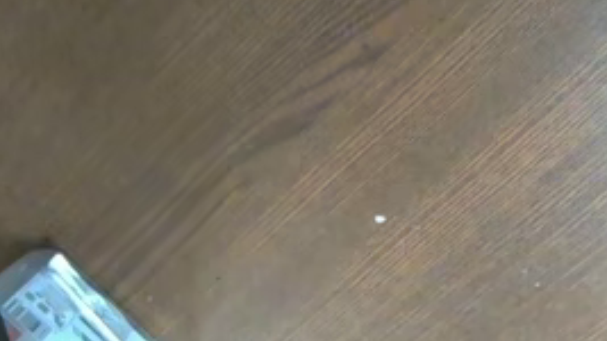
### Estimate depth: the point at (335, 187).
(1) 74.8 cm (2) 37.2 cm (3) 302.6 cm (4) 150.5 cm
(2) 37.2 cm

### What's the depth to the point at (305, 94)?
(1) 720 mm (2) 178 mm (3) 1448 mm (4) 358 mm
(4) 358 mm

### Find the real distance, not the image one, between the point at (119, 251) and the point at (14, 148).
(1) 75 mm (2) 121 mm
(1) 75 mm

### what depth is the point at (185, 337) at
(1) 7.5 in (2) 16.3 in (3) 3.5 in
(2) 16.3 in

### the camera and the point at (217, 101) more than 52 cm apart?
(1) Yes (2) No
(2) No

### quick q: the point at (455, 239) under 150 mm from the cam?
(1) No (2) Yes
(1) No

